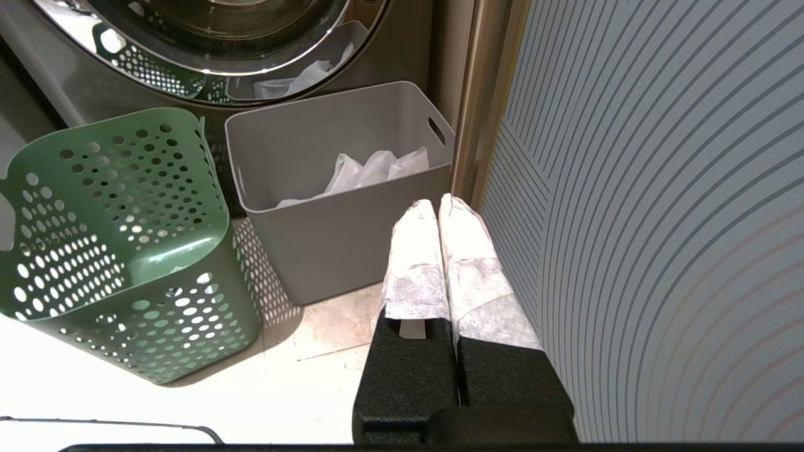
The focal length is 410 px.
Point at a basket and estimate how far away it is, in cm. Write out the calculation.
Pixel: (114, 189)
Opposite edges: (73, 128), (153, 382)
Size in the image = √((153 - 73)² + (382 - 128)²) = 266 px
True size ≈ 42.2 cm
Distance = focal length × true size / size in the image = 410 × 42.2 / 266 = 65.0 cm
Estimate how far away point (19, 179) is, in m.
0.593
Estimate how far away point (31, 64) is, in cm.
60.0
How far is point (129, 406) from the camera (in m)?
0.638
